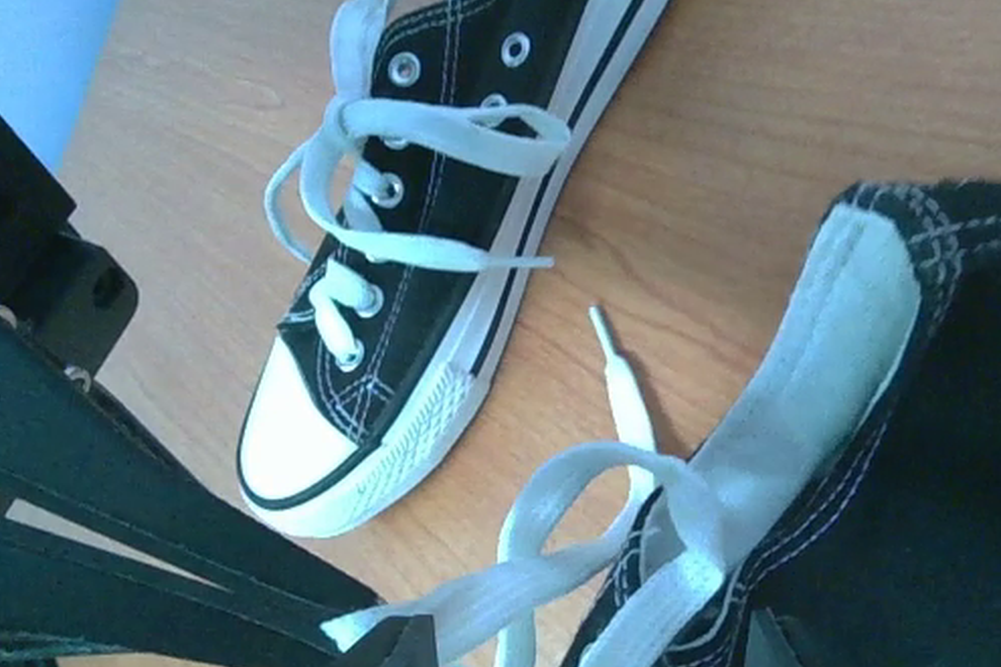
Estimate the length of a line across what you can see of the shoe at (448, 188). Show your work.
Actual size ~ 7.0 cm
Edges: (319, 127), (542, 233)
Size in the image = sqrt((542 - 319)**2 + (233 - 127)**2) = 247 px
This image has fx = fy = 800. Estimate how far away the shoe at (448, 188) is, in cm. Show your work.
Depth = focal length * actual size / size in the image = 800 * 7.0 / 247 = 22.7 cm
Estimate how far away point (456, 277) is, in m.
0.226
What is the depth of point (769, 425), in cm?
13.2
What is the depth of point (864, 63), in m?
0.189
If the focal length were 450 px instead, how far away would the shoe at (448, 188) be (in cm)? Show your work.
Depth = focal length * actual size / size in the image = 450 * 7.0 / 247 = 12.8 cm
